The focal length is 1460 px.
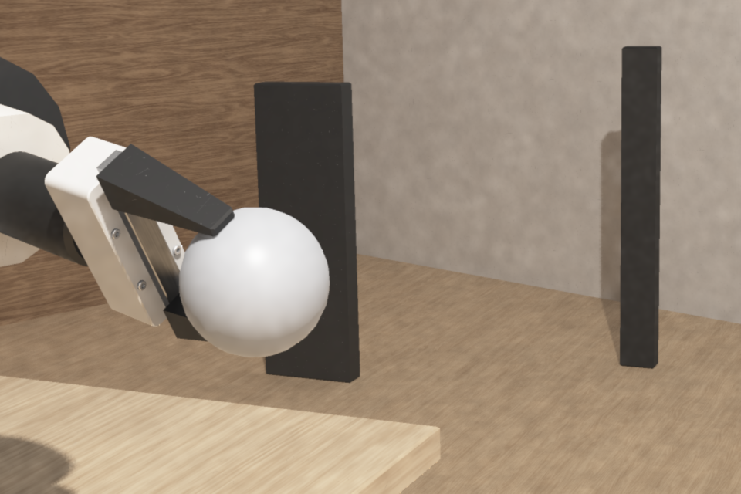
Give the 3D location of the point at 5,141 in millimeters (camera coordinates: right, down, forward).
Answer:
(-185, -53, 738)

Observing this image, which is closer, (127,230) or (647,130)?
(127,230)

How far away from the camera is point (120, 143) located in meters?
4.320

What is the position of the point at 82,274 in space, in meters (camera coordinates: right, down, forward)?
(-0.847, 0.081, 4.283)

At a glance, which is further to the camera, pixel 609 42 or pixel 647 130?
pixel 609 42

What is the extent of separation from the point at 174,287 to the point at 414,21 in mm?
3994

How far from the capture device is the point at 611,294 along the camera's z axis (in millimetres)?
4218

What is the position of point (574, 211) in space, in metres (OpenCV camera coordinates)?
(0.598, -0.105, 4.271)

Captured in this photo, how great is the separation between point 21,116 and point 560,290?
12.126ft

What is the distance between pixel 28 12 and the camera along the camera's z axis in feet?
13.312

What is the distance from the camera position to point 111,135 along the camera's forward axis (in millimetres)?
4294

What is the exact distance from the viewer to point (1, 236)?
752mm

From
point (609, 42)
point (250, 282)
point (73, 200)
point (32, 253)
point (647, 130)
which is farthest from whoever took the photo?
point (609, 42)

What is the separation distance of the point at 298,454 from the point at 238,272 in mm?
538

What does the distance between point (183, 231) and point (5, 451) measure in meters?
3.378

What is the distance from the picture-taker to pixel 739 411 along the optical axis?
3.171m

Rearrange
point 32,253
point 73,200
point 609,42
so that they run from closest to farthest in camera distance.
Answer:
1. point 73,200
2. point 32,253
3. point 609,42

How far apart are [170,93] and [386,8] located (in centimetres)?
78.1

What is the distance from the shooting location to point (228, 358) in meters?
3.712

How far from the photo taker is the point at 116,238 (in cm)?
67.2

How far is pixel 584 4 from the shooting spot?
13.547ft

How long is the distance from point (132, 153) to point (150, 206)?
0.100 ft

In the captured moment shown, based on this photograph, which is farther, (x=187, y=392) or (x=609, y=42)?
(x=609, y=42)
